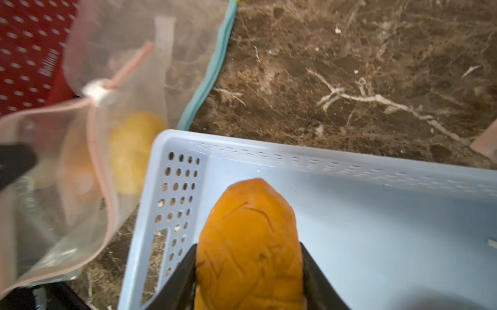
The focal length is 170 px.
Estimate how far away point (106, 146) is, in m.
0.122
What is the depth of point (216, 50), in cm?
25.5
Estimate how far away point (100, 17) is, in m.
0.302
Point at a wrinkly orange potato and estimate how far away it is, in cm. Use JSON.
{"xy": [249, 263], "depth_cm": 6.7}
